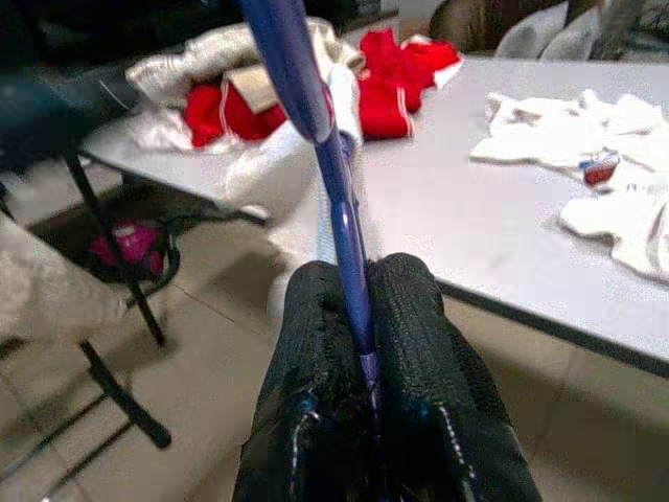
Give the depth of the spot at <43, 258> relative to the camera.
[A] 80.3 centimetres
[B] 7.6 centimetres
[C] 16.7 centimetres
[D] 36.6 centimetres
A
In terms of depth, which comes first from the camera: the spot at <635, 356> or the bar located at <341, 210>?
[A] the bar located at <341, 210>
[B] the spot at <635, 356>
A
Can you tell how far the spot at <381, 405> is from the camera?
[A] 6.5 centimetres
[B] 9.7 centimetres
A
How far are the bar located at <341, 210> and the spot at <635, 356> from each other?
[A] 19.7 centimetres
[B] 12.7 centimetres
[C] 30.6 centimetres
C
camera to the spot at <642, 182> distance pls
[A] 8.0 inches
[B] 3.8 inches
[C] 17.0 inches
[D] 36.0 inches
C
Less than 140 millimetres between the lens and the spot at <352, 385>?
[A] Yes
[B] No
A
